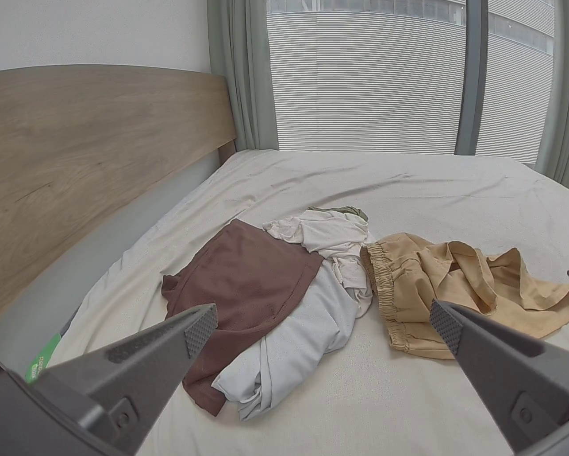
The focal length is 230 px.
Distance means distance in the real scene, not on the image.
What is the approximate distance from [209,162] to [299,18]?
102.8cm

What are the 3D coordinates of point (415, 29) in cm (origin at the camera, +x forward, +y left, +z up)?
(94.7, -79.1, 121.9)

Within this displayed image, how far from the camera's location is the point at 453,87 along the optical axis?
109.6 cm

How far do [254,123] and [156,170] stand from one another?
0.77m

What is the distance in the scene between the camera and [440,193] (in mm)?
734

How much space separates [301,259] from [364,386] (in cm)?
26.3

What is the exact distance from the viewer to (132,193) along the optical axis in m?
0.62

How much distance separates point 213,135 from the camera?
1.09m

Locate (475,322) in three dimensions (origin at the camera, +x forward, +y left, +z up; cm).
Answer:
(6.3, -6.6, -3.7)

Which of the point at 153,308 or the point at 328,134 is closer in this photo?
the point at 153,308

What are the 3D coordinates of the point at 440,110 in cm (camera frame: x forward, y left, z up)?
(119.3, -105.1, 77.5)

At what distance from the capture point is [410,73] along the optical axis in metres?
1.10

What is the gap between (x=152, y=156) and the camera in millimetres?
692

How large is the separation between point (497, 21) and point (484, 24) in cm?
16.1

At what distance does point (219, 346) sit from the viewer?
296mm

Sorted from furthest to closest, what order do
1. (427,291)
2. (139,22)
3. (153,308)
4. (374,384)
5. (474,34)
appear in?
(474,34)
(139,22)
(153,308)
(427,291)
(374,384)

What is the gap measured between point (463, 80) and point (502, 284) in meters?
1.51

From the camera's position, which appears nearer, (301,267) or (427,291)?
(427,291)

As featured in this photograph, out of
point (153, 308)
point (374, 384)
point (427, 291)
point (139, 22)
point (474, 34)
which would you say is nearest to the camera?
point (374, 384)

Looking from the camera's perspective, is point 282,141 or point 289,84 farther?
point 282,141

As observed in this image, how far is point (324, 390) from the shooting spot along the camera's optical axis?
0.951 feet

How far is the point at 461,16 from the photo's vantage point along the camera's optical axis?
0.82 m

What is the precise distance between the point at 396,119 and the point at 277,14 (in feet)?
3.38
